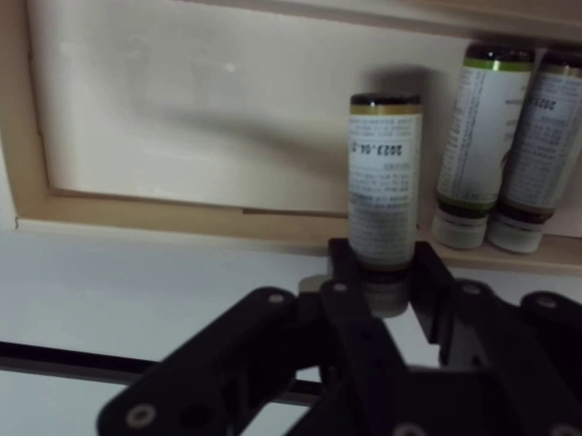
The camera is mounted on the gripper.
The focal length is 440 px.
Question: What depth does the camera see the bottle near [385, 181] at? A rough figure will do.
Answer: 15cm

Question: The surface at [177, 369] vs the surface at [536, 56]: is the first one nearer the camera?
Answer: Yes

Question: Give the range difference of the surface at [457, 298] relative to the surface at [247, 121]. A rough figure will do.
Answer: -6cm

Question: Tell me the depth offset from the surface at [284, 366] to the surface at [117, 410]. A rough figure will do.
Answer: -4cm

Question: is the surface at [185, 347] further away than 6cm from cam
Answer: Yes

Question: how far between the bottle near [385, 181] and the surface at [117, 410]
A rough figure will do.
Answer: 10cm

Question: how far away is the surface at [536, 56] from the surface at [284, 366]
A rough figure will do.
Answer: 14cm

